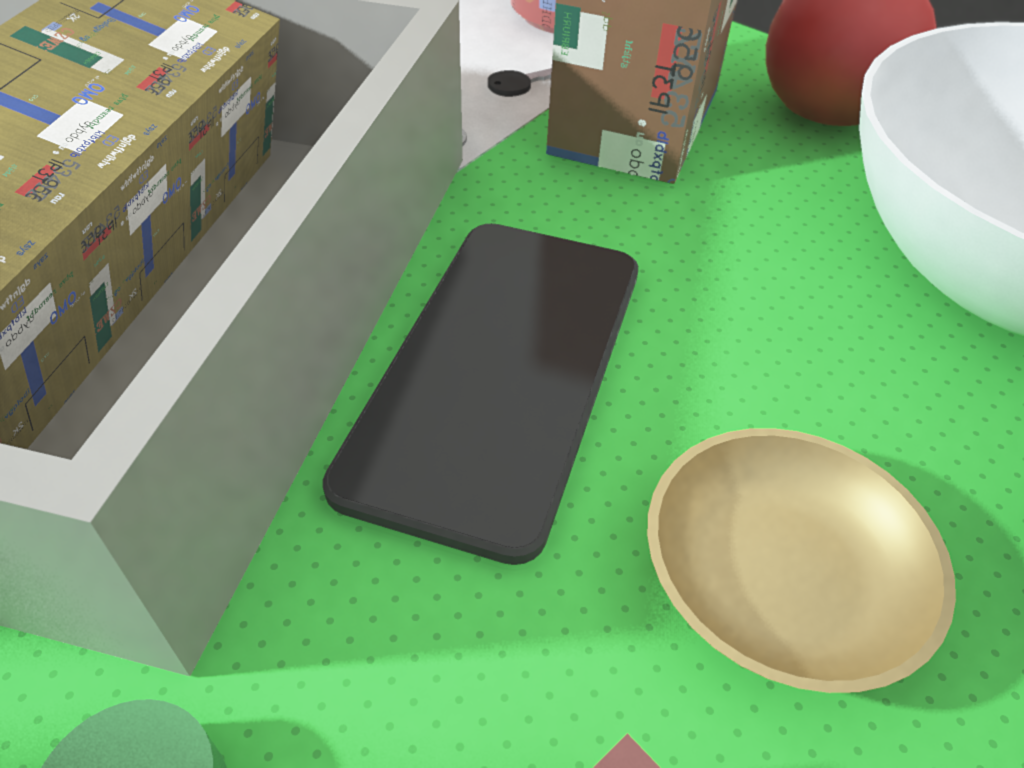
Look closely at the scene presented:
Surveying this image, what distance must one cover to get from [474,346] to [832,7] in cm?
23.8

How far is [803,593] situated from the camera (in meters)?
0.236

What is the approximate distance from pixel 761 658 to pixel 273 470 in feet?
0.487

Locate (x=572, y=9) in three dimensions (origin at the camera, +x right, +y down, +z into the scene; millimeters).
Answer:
(25, -156, 341)

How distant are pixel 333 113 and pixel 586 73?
0.381 feet

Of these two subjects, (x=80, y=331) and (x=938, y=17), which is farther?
(x=938, y=17)

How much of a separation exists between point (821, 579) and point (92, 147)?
0.855ft

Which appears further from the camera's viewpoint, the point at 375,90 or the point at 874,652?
the point at 375,90

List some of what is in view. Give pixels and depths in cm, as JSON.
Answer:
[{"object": "phone", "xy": [488, 396], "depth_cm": 27.9}, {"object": "key", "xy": [514, 81], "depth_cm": 43.6}]

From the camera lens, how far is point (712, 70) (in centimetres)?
39.3

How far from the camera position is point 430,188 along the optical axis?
1.138 feet

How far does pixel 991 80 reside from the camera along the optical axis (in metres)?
0.365

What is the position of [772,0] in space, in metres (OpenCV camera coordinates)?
(0.654, -0.963, 2.049)

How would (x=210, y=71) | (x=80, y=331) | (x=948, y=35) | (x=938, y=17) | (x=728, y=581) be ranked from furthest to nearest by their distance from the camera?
(x=938, y=17) > (x=948, y=35) > (x=210, y=71) > (x=80, y=331) > (x=728, y=581)

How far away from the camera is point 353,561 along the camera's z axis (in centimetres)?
24.4

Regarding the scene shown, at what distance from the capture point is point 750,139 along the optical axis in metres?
0.411

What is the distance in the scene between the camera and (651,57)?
1.123 ft

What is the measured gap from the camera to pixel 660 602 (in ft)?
0.779
